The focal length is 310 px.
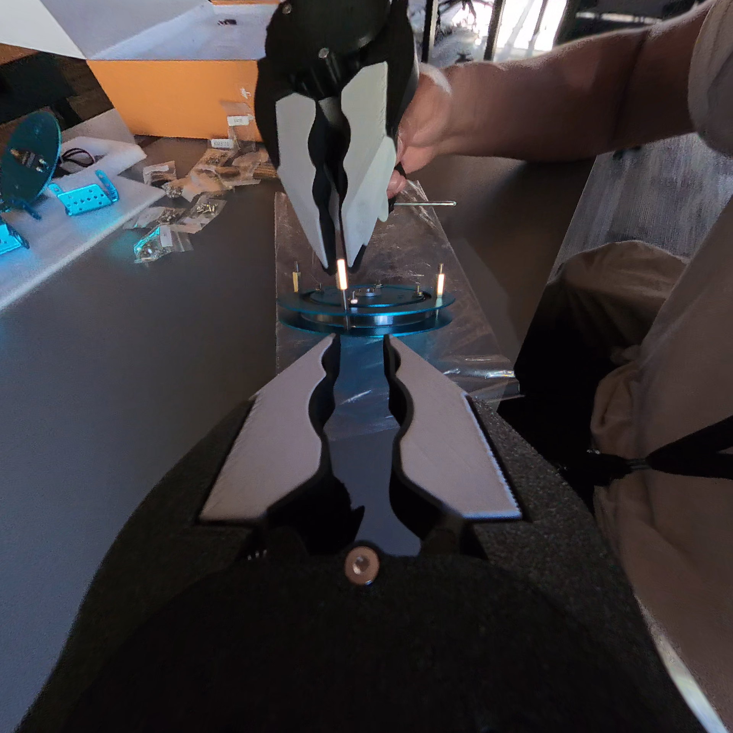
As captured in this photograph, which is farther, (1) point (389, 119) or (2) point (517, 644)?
(1) point (389, 119)

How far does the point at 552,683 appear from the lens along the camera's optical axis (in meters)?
0.040

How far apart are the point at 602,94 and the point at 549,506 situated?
40.7 centimetres

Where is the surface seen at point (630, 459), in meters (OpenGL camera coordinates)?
(0.222, -0.078, -0.259)

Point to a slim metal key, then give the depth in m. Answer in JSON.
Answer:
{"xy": [424, 203], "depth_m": 0.342}

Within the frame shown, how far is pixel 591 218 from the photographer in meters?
1.468

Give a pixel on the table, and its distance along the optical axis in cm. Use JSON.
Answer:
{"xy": [119, 357], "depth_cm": 25.5}

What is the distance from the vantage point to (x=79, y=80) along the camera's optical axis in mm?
2457

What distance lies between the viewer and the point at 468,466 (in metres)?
0.073

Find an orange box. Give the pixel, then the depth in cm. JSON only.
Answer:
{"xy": [174, 99], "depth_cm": 41.8}

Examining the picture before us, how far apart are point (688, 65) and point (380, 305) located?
0.337m

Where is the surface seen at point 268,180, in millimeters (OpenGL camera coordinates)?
(-123, 232, -384)

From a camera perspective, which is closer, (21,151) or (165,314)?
(165,314)

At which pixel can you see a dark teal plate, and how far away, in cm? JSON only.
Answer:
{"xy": [29, 159], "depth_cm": 35.6}

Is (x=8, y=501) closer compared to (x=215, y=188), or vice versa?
(x=8, y=501)

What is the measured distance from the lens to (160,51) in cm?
48.4

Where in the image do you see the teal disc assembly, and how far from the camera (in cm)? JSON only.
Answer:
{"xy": [365, 313], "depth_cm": 15.6}

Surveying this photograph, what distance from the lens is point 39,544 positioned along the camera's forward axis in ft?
0.606

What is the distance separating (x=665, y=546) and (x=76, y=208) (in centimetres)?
63.8

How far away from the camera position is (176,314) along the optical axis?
275 millimetres

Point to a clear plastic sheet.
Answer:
(365, 399)

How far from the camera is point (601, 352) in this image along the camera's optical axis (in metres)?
0.394

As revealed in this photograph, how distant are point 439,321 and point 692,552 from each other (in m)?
0.227
